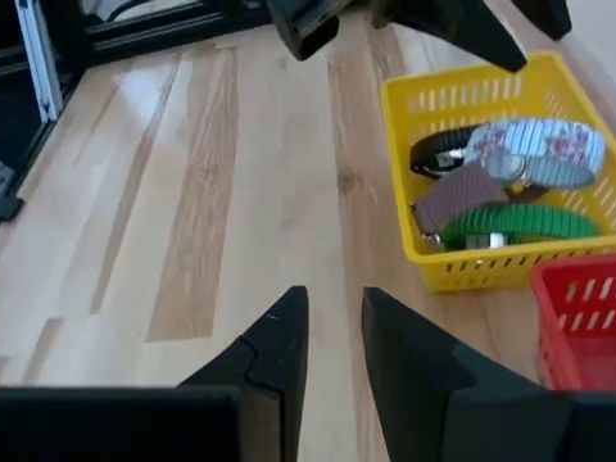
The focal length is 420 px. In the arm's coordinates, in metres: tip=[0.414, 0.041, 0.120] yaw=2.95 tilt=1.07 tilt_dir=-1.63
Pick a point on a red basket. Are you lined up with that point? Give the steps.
Red basket: pixel (605, 294)
Spot straight below the gripper: (378, 434)
Error right in the image ≈ 0.112 m
Error up in the image ≈ 0.044 m
Image right, in the arm's axes = (cos(yaw), sin(yaw)) = (cos(2.95), sin(2.95)) = (-0.982, 0.190)
Image up, in the arm's axes = (-sin(yaw), cos(yaw)) = (-0.190, -0.982)
Move = error right · image right + error up · image up = 0.112 · (-0.982, 0.190) + 0.044 · (-0.190, -0.982) = (-0.118, -0.022) m
Target = tip + move = (0.414, 0.041) + (-0.118, -0.022) = (0.296, 0.019) m
Length of the move = √((-0.118)² + (-0.022)²) = 0.120 m
Lined up (within 0.02 m)? 0.120 ≥ 0.02, so no
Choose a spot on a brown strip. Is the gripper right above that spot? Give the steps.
Brown strip: pixel (188, 288)
Spot straight below the gripper: (378, 434)
Error right in the image ≈ -0.119 m
Error up in the image ≈ 0.101 m
Image right, in the arm's axes = (cos(yaw), sin(yaw)) = (cos(2.95), sin(2.95)) = (-0.982, 0.190)
Image up, in the arm's axes = (-sin(yaw), cos(yaw)) = (-0.190, -0.982)
Move = error right · image right + error up · image up = -0.119 · (-0.982, 0.190) + 0.101 · (-0.190, -0.982) = (0.098, -0.122) m
Target = tip + move = (0.414, 0.041) + (0.098, -0.122) = (0.512, -0.081) m
Length of the move = √(0.098² + (-0.122)²) = 0.156 m
Lined up (within 0.02 m)? 0.156 ≥ 0.02, so no
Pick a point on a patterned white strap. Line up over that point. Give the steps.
Patterned white strap: pixel (539, 152)
Spot straight below the gripper: (378, 434)
Error right in the image ≈ 0.097 m
Error up in the image ≈ 0.103 m
Image right, in the arm's axes = (cos(yaw), sin(yaw)) = (cos(2.95), sin(2.95)) = (-0.982, 0.190)
Image up, in the arm's axes = (-sin(yaw), cos(yaw)) = (-0.190, -0.982)
Move = error right · image right + error up · image up = 0.097 · (-0.982, 0.190) + 0.103 · (-0.190, -0.982) = (-0.115, -0.083) m
Target = tip + move = (0.414, 0.041) + (-0.115, -0.083) = (0.299, -0.042) m
Length of the move = √((-0.115)² + (-0.083)²) = 0.142 m
Lined up before the move (within 0.02 m)? 0.142 ≥ 0.02, so no
